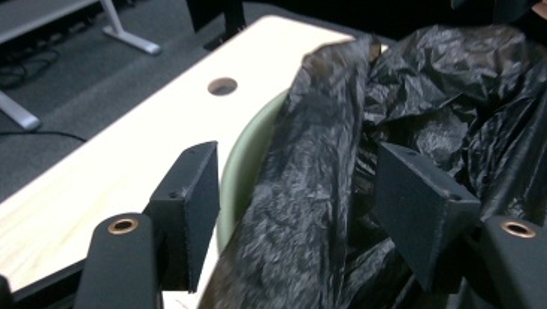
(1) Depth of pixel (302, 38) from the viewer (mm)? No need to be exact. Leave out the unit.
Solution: 616
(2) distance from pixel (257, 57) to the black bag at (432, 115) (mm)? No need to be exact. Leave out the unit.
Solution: 433
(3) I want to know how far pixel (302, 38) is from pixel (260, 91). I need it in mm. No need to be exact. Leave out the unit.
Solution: 177
